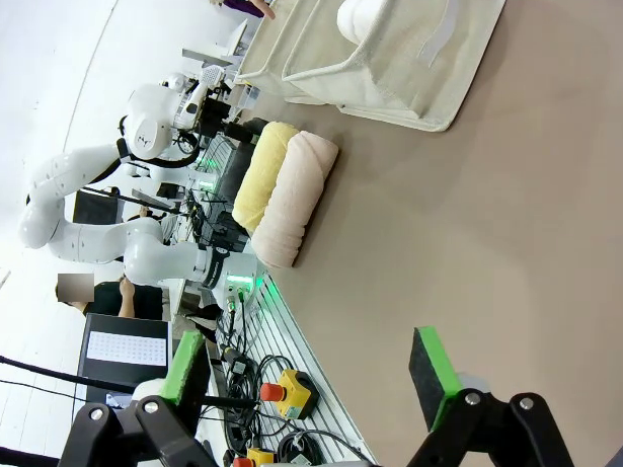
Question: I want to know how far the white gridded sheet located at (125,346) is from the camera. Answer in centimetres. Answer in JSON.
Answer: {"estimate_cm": 120.7}

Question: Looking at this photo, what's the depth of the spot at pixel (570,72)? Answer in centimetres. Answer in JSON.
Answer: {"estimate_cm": 23.7}

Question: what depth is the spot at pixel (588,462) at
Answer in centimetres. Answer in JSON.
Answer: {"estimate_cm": 15.4}

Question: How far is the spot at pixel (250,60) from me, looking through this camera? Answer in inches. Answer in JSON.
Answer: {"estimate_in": 31.4}

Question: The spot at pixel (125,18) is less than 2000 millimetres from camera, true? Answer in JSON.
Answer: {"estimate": false}

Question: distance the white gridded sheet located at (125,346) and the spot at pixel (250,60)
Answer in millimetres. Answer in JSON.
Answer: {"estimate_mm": 1082}

